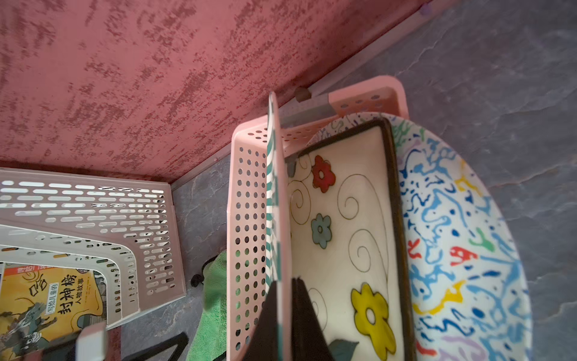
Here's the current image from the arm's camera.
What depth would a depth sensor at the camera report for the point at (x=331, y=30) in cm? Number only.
26.0
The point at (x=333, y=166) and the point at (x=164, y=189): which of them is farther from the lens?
point at (x=164, y=189)
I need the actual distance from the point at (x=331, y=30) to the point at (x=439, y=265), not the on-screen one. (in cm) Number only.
26.5
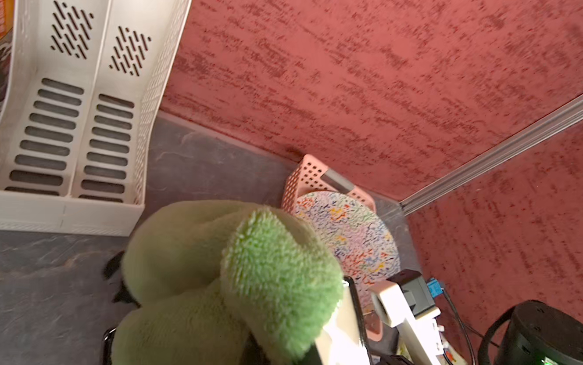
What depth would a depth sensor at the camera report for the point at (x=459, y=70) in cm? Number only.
58.1
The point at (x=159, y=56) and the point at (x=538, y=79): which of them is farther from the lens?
point at (x=538, y=79)
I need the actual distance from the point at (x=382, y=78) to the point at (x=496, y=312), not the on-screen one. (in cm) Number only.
59.4
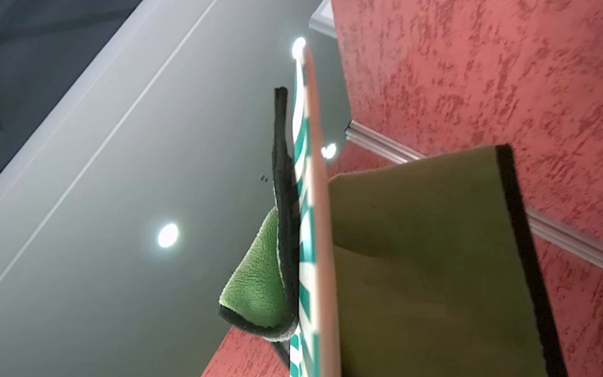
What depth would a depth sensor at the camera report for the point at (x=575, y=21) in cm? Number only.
43.2
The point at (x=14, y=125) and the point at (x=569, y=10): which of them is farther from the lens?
point at (x=14, y=125)
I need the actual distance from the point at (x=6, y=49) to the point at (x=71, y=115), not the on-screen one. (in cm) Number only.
47.2
